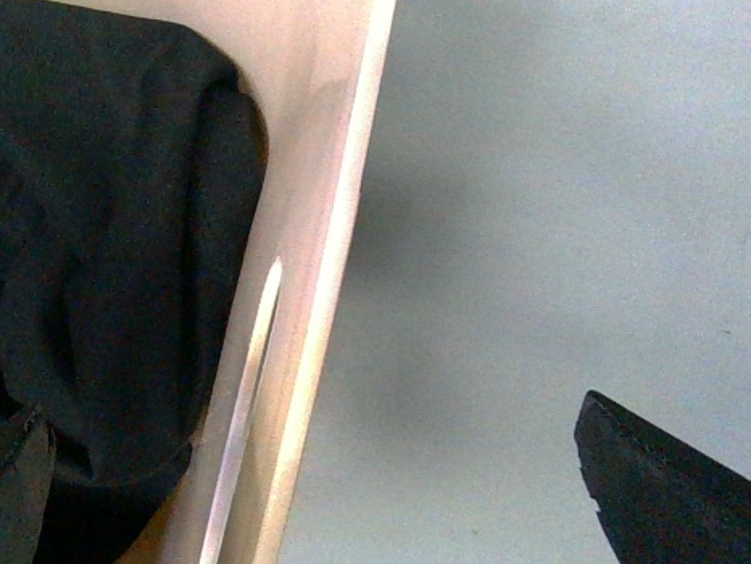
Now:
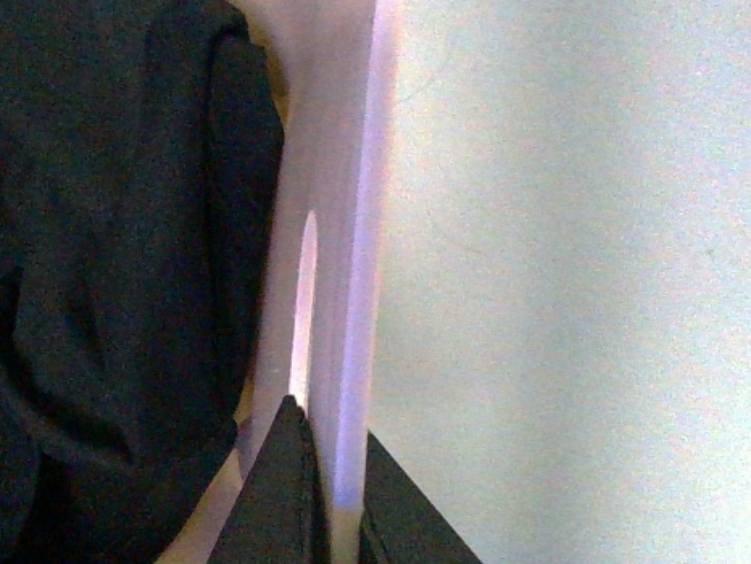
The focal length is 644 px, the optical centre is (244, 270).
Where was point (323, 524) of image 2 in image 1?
on the gripper
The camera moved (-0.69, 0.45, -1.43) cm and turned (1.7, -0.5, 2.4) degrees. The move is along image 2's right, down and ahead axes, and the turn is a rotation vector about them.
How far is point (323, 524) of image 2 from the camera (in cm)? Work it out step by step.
In image 1: it moves with the camera, so can't triangulate
Depth: about 8.1 cm
